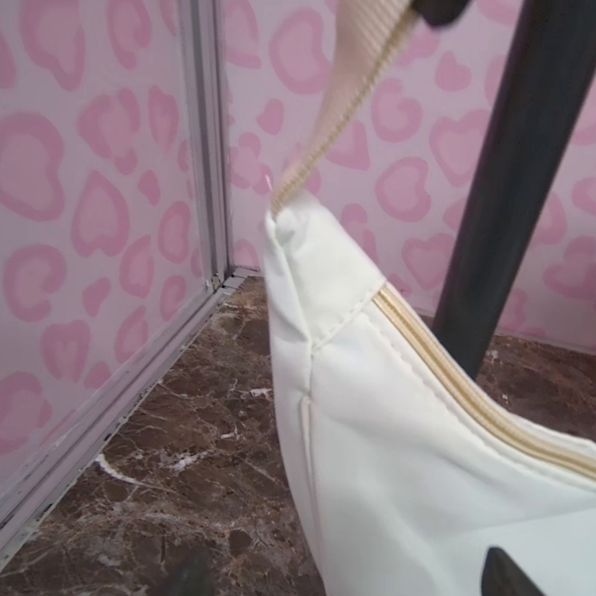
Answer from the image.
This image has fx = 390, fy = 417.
- the white bag near column 464, row 481 horizontal offset from tool tip: 3.6 centimeters to the right
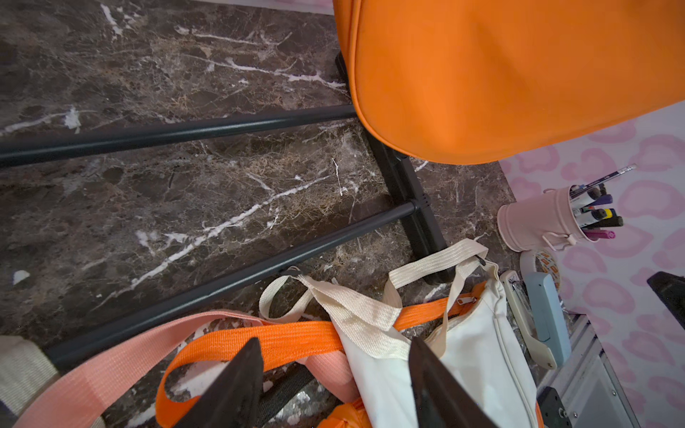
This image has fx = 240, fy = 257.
- the orange bag near column 500, row 74 horizontal offset from tool tip: 11.7 centimeters to the right
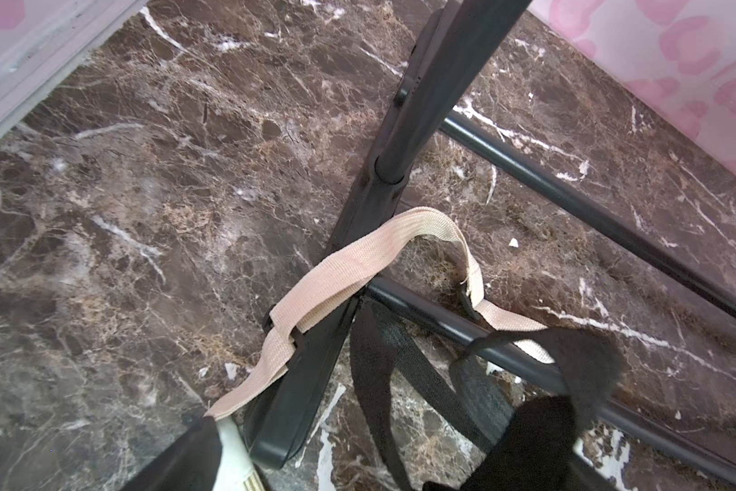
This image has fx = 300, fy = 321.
- the cream strap near column 365, row 261 horizontal offset from tool tip: 0.1 centimeters to the left
